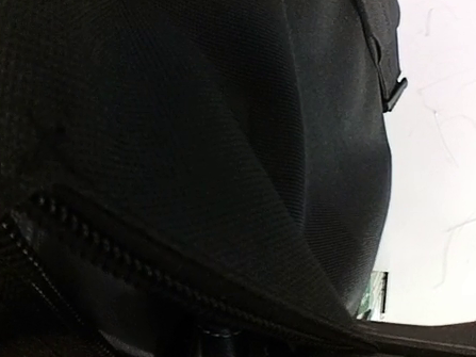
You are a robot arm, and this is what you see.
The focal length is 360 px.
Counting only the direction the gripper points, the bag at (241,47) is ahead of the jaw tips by 5.9cm.
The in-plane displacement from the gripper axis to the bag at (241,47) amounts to 0.3cm right and 6.4cm up.
